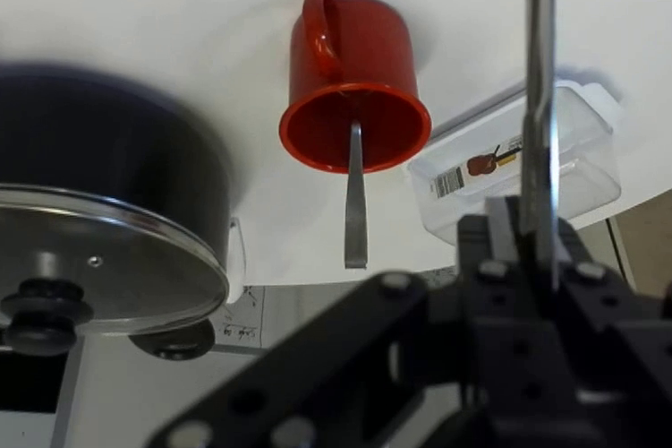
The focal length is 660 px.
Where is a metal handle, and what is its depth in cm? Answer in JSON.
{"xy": [355, 211], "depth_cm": 42.5}
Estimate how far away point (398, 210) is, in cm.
62.6
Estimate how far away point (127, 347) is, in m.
1.278
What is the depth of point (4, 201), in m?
0.359
